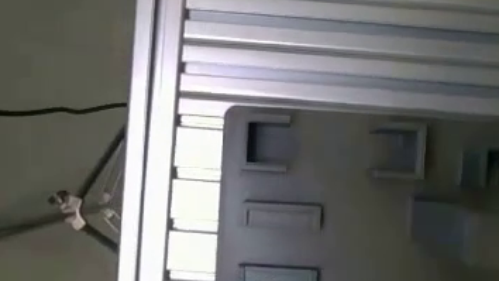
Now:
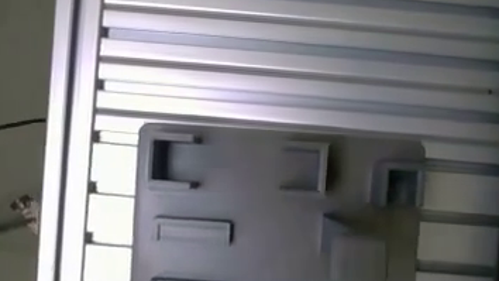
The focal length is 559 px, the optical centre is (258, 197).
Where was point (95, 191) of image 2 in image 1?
[177, 176]
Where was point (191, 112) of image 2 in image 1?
[277, 94]
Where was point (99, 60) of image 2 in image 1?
[182, 42]
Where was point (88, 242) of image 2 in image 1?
[171, 228]
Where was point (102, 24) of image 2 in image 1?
[185, 6]
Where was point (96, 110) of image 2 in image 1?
[179, 94]
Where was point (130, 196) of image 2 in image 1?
[215, 181]
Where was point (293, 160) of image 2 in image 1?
[382, 143]
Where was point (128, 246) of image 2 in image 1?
[213, 232]
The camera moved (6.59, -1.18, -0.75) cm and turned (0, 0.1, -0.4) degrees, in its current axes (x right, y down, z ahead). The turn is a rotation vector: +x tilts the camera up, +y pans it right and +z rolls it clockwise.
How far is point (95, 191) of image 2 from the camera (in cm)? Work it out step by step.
Same point in image 1: (177, 176)
Lens distortion: small
Without the rotation = (177, 176) rotated by (0, -0.1, 0.4) degrees = (176, 175)
Parallax in x = 176 - 95 = 81 px
Pixels from centre = 176 - 258 = -82 px
Depth = (focal length * move right - pixels from centre * move ahead) / parallax = (559 * 6.59 - (-82) * (-0.75)) / 81 = (3683.81 - 61.5) / 81 = 3622.31 / 81 = 44.7 cm
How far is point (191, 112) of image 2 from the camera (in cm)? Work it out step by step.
Same point in image 1: (277, 94)
Lens distortion: small
Without the rotation = (277, 94) rotated by (0, -0.1, 0.4) degrees = (277, 94)
Parallax in x = 277 - 191 = 86 px
Pixels from centre = 277 - 258 = 19 px
Depth = (focal length * move right - pixels from centre * move ahead) / parallax = (559 * 6.59 - 19 * (-0.75)) / 86 = (3683.81 - (-14.25)) / 86 = 3698.06 / 86 = 43.0 cm
